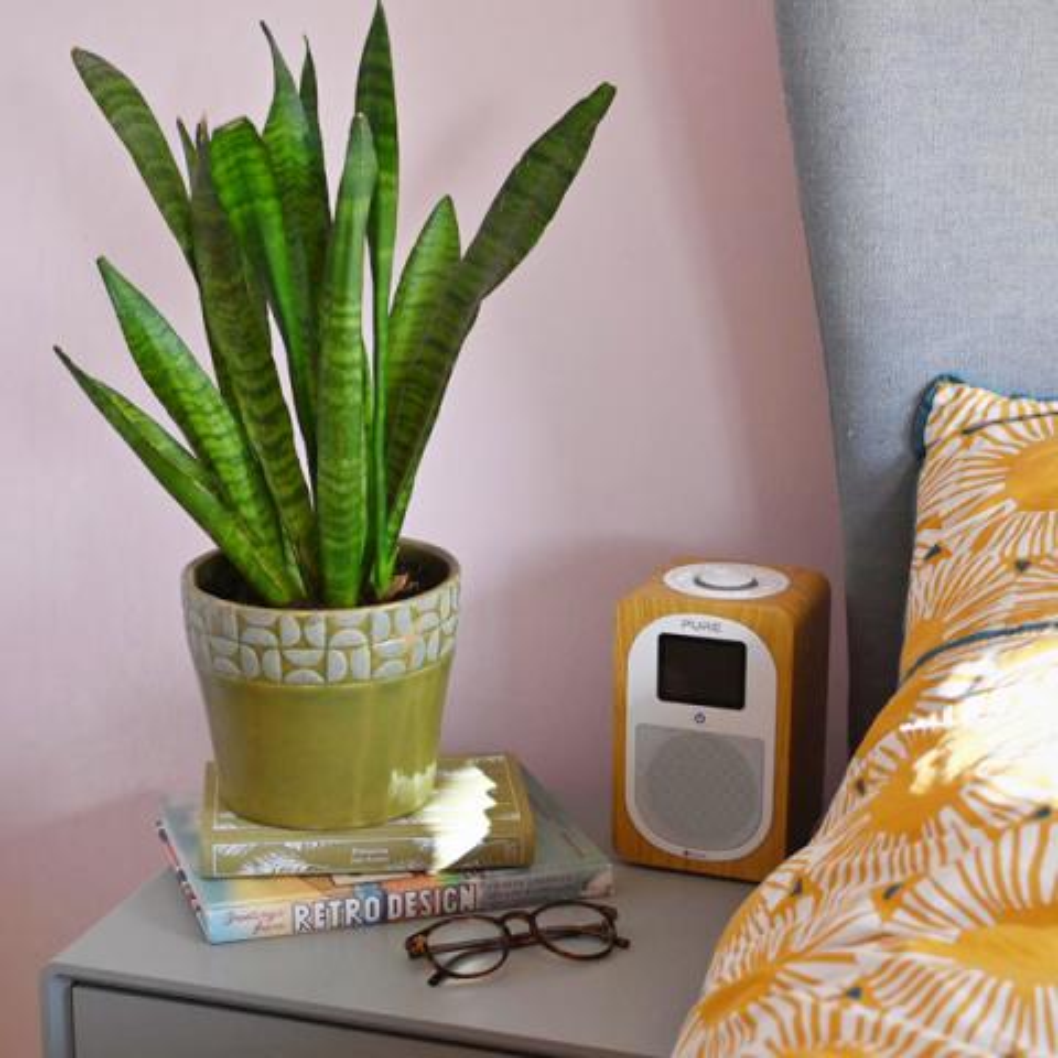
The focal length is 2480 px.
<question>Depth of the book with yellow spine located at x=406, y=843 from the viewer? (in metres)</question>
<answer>Around 1.489 m</answer>
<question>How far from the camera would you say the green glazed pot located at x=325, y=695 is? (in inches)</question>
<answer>Around 57.7 in</answer>
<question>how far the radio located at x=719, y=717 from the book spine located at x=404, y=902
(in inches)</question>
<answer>Around 8.8 in</answer>
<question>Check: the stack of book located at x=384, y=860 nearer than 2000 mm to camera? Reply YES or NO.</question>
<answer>YES</answer>
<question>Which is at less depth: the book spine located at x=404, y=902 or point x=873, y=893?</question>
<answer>Point x=873, y=893</answer>
